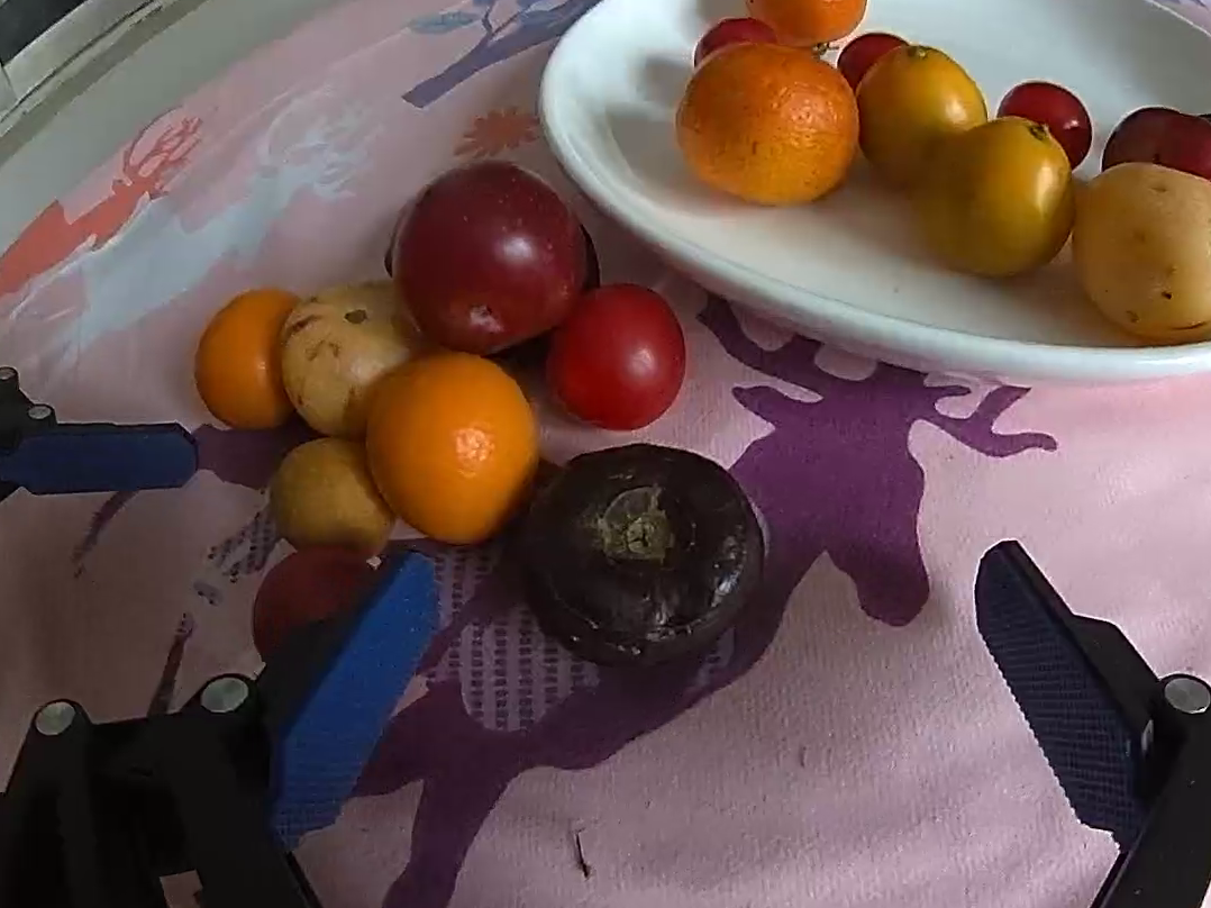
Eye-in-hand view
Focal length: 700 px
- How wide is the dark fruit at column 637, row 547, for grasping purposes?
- 4.0 cm
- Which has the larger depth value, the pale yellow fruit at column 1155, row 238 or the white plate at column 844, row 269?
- the white plate
